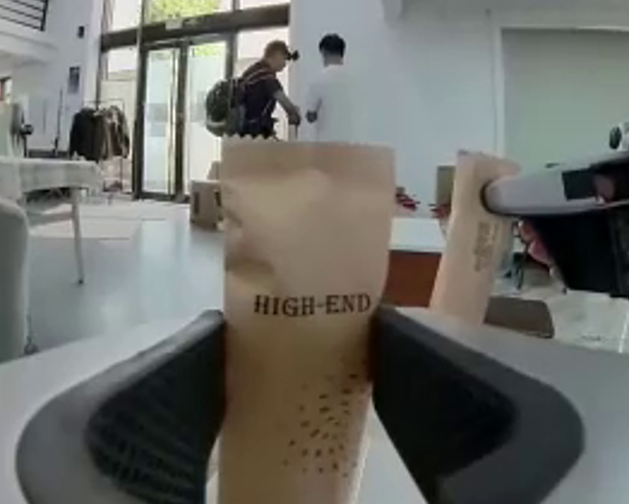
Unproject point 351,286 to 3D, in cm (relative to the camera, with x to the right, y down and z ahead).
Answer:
(0.9, 0.8, 8.9)

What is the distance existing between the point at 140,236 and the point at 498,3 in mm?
4383

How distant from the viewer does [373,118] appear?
3683 mm

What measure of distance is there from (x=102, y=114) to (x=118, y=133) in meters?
0.367

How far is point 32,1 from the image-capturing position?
408.9cm

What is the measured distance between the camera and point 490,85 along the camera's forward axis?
3.307 metres

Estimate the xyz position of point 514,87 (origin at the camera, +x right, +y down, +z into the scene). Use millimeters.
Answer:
(2179, -1619, 3315)

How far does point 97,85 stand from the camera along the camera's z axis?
4.745 meters

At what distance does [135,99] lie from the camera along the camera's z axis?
15.220 ft

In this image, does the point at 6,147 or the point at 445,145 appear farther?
the point at 6,147

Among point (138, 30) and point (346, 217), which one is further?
point (138, 30)

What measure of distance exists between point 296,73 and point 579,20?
3.248 m

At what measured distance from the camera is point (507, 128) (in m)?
3.446

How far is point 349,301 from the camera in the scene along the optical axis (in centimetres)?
9.0

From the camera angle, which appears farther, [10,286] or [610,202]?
[10,286]

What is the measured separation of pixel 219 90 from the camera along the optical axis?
2292 mm

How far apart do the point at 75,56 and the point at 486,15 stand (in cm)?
597.9
